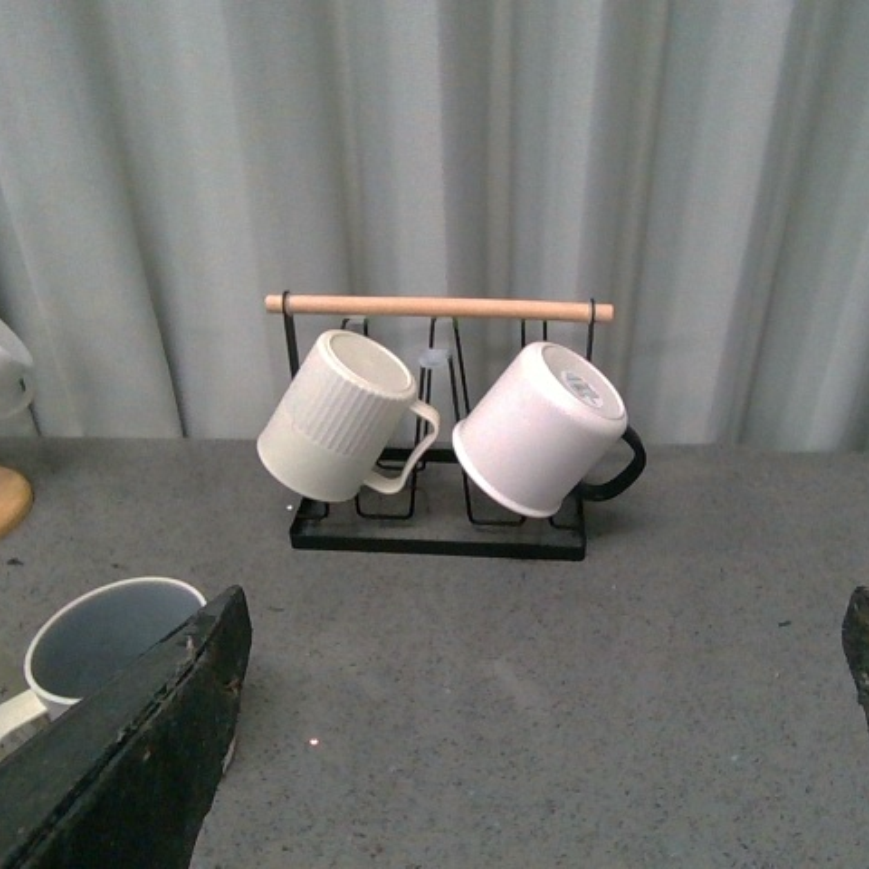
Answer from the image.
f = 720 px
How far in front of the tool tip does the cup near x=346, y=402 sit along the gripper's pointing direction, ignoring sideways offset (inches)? Roughly 13.3 inches.
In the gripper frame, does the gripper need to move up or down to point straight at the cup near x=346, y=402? Shift down.
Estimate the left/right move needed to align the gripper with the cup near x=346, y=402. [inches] About 3.6 inches left, I think.
